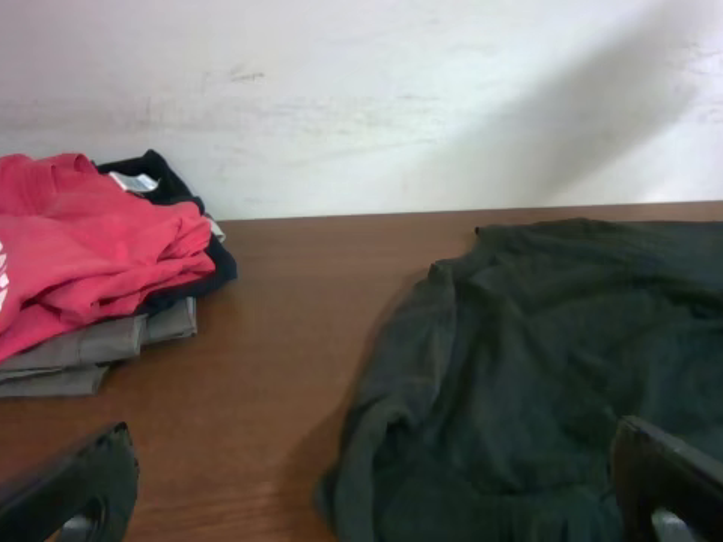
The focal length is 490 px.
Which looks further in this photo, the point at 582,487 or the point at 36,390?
the point at 36,390

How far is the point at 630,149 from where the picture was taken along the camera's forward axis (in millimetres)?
633

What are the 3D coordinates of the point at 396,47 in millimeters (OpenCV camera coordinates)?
(40, -250, 544)

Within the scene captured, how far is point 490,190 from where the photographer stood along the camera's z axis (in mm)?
641

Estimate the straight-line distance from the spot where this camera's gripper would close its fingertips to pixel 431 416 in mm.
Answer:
250

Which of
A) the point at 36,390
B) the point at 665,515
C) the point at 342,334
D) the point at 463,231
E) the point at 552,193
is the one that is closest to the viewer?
the point at 665,515

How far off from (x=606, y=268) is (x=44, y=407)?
20.09 inches

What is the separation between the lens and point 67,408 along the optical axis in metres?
0.34

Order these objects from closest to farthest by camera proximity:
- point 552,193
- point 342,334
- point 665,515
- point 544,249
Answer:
1. point 665,515
2. point 342,334
3. point 544,249
4. point 552,193

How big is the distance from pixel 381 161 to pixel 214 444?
1.317ft

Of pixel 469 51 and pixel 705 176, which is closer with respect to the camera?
pixel 469 51

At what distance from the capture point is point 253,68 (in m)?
0.54

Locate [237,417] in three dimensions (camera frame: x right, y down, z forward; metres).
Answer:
(-0.083, 0.099, 0.331)

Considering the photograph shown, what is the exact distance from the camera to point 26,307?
0.34 metres

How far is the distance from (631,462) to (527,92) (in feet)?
1.89

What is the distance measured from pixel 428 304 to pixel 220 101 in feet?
1.08

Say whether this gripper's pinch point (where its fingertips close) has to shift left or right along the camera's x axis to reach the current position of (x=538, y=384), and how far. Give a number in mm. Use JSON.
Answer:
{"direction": "right", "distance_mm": 129}

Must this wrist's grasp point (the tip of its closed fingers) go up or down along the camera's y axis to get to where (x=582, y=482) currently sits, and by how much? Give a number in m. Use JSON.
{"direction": "down", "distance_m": 0.092}

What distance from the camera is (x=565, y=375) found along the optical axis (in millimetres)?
365

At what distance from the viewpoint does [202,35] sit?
522 millimetres

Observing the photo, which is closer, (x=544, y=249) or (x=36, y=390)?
(x=36, y=390)

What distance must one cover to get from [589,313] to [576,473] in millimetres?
186

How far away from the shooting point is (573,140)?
61.9cm

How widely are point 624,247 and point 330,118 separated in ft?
1.21

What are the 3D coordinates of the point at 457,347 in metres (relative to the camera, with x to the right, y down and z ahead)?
(0.079, 0.062, 0.399)

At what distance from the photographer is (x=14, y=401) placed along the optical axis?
0.34m

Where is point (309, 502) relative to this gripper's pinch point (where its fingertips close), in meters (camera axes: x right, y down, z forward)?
(-0.031, 0.096, 0.180)
